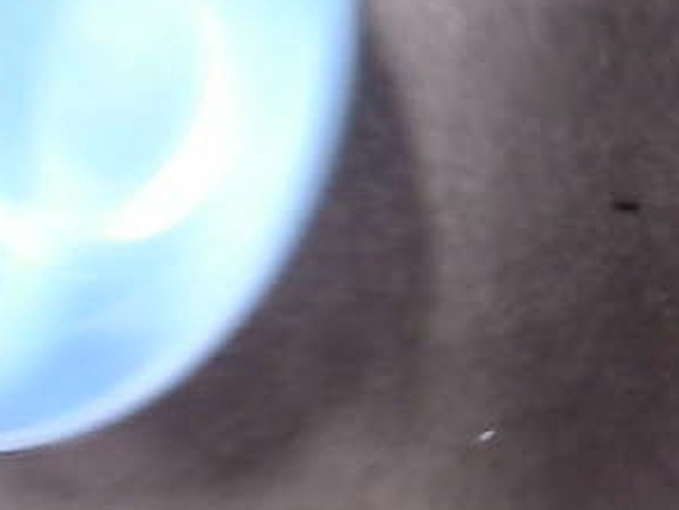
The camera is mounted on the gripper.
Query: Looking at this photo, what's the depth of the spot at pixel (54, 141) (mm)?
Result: Looks like 213 millimeters.
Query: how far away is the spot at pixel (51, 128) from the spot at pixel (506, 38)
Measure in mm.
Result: roughly 93 millimeters
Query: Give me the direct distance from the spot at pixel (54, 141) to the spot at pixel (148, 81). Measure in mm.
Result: approx 25 millimeters
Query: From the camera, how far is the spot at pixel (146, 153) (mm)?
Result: Its depth is about 208 millimeters.
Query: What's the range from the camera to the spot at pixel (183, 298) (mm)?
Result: Depth: 185 millimeters.
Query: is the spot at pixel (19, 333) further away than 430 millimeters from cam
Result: No
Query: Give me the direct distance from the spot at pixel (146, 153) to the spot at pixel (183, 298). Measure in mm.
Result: ~38 millimeters
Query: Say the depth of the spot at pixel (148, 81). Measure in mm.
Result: Its depth is about 208 millimeters.
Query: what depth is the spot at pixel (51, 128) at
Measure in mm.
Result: Approximately 213 millimeters.
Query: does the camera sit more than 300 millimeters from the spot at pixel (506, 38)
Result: No
